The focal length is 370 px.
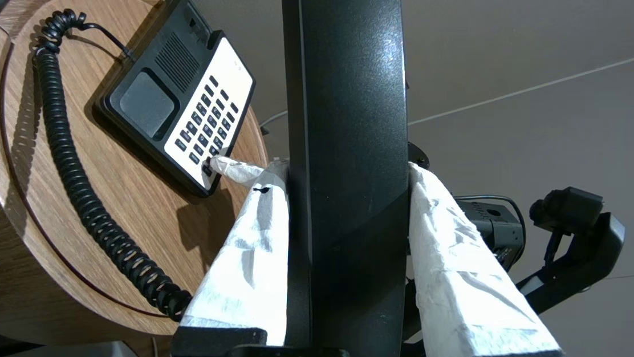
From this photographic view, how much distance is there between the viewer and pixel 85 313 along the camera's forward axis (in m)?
0.30

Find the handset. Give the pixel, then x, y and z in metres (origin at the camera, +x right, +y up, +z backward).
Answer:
[345, 125], at (0.010, 0.017, -0.124)

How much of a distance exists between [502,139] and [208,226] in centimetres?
79.8

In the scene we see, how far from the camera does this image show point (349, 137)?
0.12 metres

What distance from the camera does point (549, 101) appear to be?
3.051 feet

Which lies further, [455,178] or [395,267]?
[455,178]

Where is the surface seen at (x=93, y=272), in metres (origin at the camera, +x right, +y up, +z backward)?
(-0.191, -0.080, -0.310)

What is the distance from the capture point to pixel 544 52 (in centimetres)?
85.0

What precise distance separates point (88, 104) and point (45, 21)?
7.4 centimetres

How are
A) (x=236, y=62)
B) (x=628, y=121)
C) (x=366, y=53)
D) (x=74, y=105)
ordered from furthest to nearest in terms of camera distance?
(x=628, y=121) → (x=236, y=62) → (x=74, y=105) → (x=366, y=53)

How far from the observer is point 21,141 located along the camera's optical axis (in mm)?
280

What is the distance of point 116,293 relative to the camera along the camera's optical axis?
32.5 cm

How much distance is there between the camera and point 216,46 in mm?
470

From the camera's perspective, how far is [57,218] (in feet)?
0.96

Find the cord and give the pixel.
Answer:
(77, 170)

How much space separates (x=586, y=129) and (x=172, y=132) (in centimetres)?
91.3

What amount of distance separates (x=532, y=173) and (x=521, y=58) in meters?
0.27

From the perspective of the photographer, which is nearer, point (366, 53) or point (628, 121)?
point (366, 53)

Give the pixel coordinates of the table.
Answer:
[118, 209]

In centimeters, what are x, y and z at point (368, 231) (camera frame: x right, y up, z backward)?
(1.8, -1.8, -12.6)
